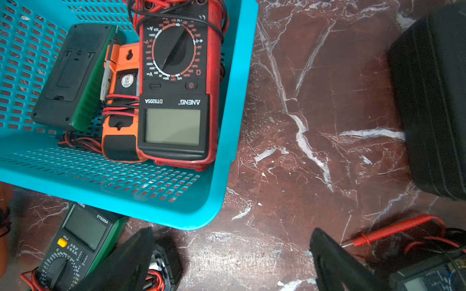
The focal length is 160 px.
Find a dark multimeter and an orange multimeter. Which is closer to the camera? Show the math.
Dark multimeter: at (180, 44), depth ~ 16.3 cm
Orange multimeter: at (120, 149), depth ~ 22.6 cm
Comparison: 16.3 < 22.6
Answer: dark multimeter
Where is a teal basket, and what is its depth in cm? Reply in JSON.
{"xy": [172, 197], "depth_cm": 16.8}
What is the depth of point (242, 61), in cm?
14.9
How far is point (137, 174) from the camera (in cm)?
21.2
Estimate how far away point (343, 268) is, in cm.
6.8
